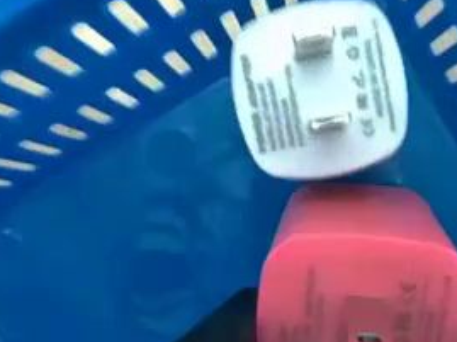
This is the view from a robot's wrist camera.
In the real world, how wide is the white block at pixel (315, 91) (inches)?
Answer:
Something like 1.1 inches.
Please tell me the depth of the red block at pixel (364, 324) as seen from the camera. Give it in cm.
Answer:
The camera is 8.7 centimeters from the red block at pixel (364, 324).
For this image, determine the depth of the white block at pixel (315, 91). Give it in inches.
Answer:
3.6 inches, roughly.
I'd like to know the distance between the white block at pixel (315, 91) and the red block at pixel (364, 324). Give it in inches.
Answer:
Roughly 1.5 inches.
